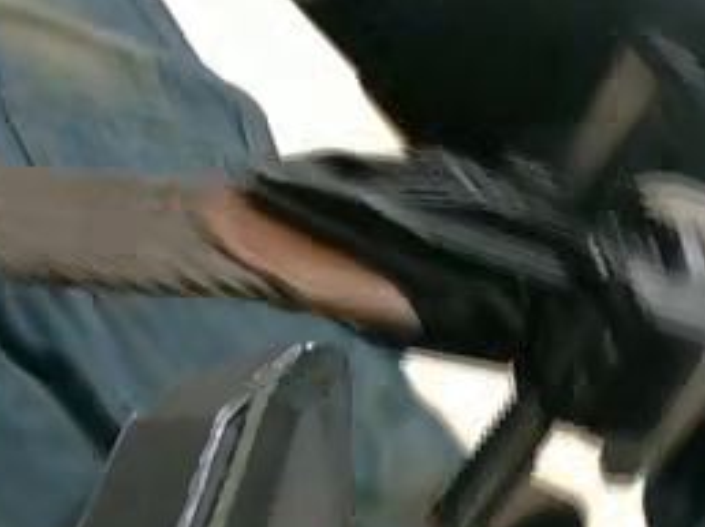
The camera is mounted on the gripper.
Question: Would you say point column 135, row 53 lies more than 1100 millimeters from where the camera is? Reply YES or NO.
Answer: NO.

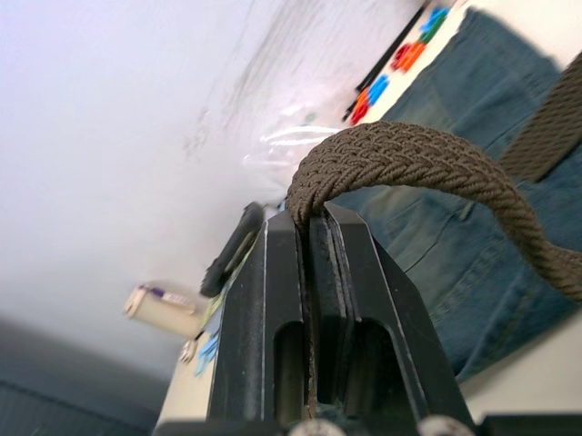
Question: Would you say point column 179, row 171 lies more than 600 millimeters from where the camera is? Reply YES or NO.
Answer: YES.

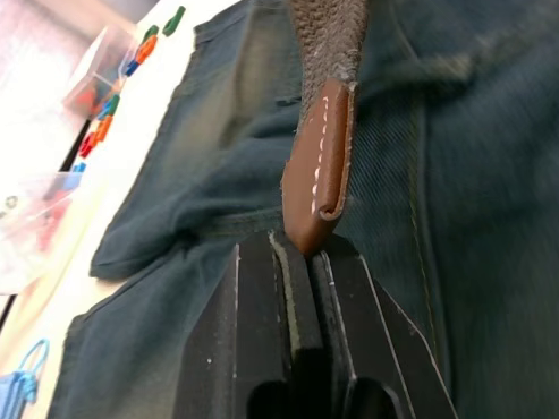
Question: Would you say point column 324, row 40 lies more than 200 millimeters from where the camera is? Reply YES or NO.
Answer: NO.

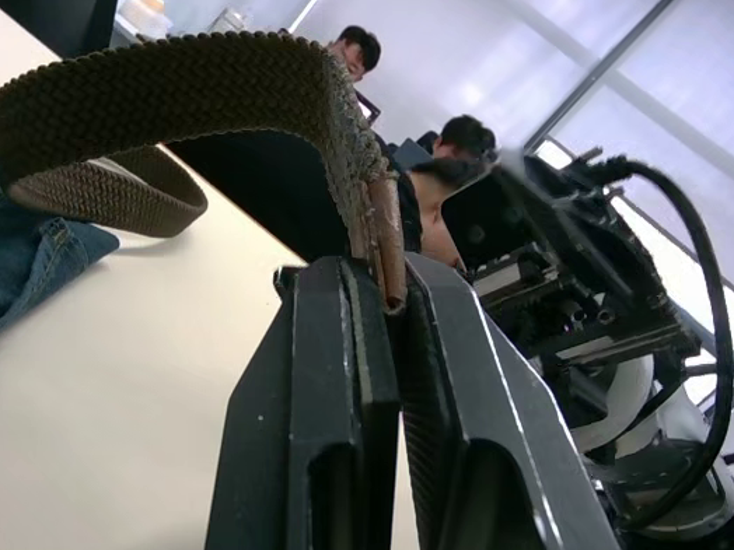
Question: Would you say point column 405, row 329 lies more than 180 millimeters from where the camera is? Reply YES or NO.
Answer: NO.

